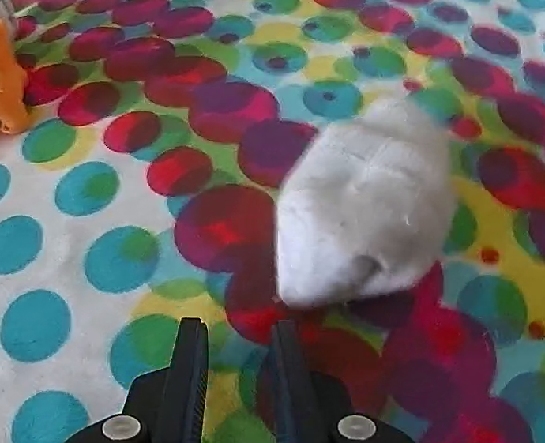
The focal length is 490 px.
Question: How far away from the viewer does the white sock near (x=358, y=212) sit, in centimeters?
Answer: Roughly 11.9 centimetres from the viewpoint.

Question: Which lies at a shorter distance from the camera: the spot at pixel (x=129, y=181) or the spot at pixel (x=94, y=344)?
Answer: Going with the spot at pixel (x=94, y=344).

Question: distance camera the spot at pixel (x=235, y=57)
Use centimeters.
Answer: Maybe 20.8 centimetres.

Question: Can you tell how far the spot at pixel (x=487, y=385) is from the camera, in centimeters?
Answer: It's 12.4 centimetres away.

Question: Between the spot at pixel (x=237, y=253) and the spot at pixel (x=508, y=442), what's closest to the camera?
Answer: That would be the spot at pixel (x=508, y=442).

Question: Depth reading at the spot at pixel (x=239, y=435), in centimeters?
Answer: About 11.8 centimetres from the camera.

